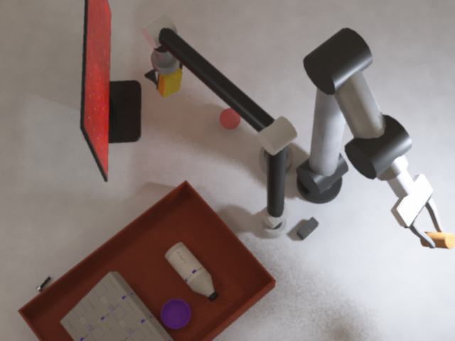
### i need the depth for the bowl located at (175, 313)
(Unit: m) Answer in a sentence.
The bowl located at (175, 313) sits about 2.12 metres away.

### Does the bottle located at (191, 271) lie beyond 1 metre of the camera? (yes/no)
yes

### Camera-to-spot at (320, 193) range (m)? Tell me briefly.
Somewhere near 2.14 metres.

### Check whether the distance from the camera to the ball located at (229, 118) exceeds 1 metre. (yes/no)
yes

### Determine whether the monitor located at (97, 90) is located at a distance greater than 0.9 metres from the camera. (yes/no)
yes

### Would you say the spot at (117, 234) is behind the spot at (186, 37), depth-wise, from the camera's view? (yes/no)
no

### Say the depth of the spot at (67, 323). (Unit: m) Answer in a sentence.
It's 2.06 metres away.

